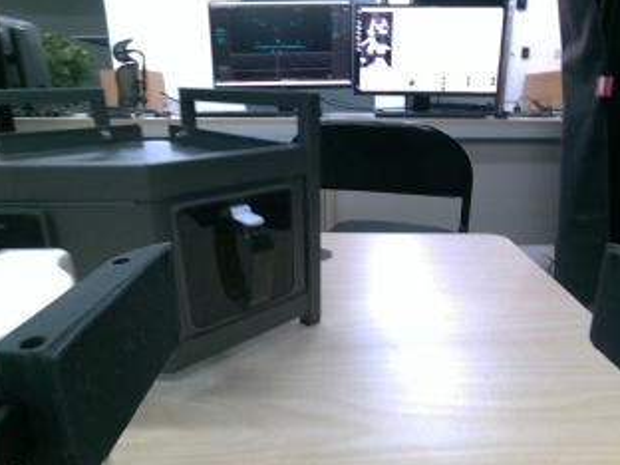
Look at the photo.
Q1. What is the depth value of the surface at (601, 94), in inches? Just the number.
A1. 45.9

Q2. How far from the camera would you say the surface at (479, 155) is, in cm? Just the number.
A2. 157.9

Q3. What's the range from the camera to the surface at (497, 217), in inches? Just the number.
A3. 63.8

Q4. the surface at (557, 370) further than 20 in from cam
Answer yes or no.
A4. No

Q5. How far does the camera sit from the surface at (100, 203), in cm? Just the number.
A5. 22.8

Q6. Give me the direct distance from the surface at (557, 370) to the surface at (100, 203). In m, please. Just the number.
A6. 0.283

